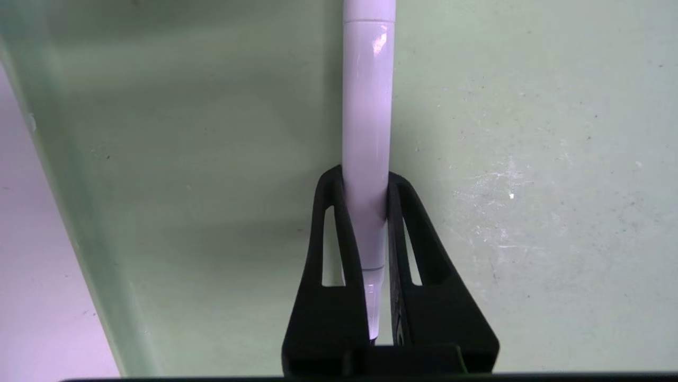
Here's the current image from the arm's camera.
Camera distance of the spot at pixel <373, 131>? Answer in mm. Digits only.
135

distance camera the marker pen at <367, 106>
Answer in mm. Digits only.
132

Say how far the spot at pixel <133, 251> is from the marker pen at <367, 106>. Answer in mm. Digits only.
111

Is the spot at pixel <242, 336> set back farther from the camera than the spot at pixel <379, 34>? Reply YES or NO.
YES

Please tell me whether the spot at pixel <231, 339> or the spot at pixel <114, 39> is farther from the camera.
spot at pixel <231, 339>

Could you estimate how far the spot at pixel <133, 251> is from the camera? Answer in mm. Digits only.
139

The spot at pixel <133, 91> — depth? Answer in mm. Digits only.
120

